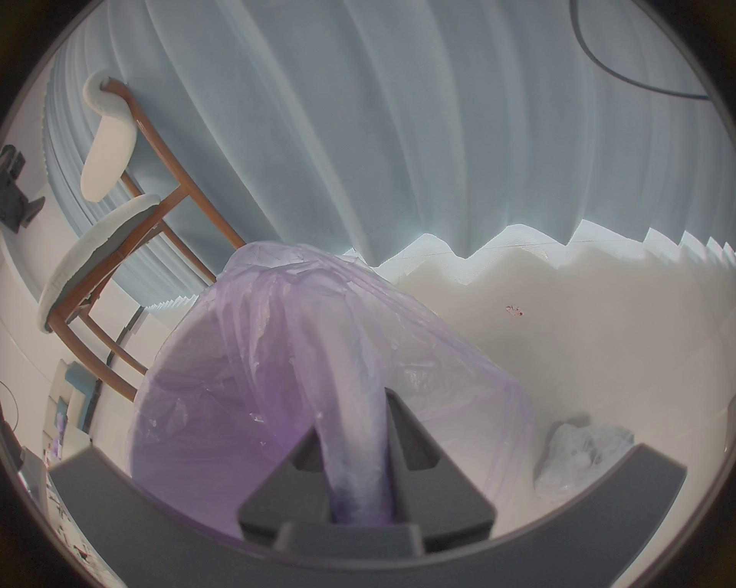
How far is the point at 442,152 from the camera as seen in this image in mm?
256

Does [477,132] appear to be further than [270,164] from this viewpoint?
No

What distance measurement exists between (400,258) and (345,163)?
24.2 centimetres

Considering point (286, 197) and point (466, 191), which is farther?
point (286, 197)

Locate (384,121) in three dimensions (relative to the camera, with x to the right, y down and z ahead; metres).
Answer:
(0.031, -0.303, 0.278)

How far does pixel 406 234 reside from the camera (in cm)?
43.2

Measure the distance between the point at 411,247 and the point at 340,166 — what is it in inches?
9.63

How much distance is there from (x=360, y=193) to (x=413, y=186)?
0.391 ft

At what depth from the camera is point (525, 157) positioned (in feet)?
0.85

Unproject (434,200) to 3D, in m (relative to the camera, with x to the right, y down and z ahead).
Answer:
(0.133, -0.183, 0.355)

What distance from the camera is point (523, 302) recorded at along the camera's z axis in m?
0.29

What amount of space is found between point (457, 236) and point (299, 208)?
34.9cm

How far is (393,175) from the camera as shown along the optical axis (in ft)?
1.13

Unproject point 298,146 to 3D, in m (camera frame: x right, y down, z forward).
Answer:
(-0.144, -0.309, 0.345)

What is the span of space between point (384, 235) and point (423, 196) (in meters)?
0.12

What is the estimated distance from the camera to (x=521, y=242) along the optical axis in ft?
1.21

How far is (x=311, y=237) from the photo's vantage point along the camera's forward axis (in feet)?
1.56

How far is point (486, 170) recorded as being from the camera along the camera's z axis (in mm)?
268

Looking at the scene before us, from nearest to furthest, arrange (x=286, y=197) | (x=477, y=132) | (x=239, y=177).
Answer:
1. (x=477, y=132)
2. (x=239, y=177)
3. (x=286, y=197)

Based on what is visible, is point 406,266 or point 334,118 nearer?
point 334,118

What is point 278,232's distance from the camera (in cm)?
43.4

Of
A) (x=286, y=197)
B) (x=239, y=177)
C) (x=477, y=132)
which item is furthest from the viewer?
(x=286, y=197)

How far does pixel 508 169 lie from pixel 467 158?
0.14 metres
